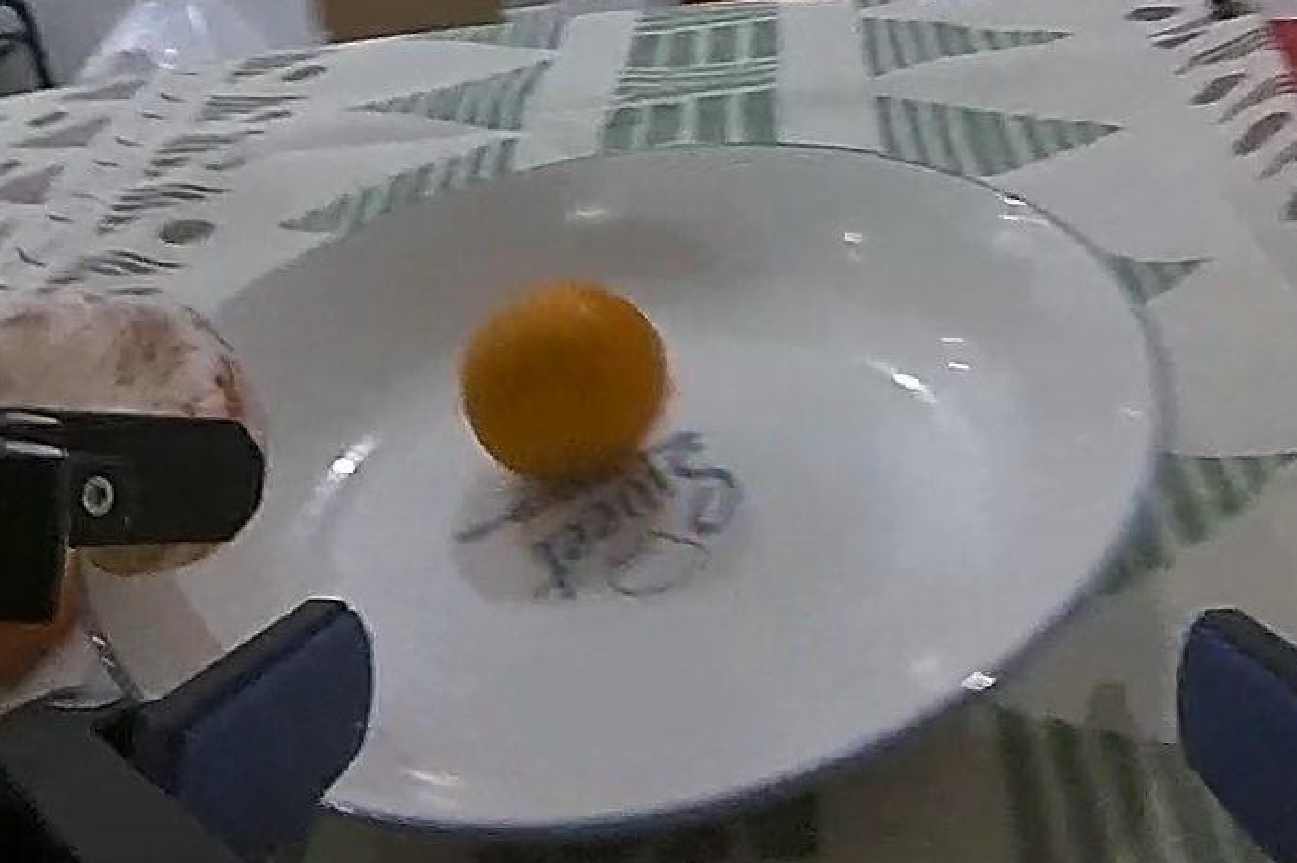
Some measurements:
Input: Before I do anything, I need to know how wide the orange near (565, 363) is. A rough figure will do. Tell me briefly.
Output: Looks like 4 centimetres.
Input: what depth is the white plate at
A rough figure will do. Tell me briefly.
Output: 28 centimetres, roughly.
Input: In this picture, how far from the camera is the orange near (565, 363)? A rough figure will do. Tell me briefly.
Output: It's roughly 27 centimetres from the lens.
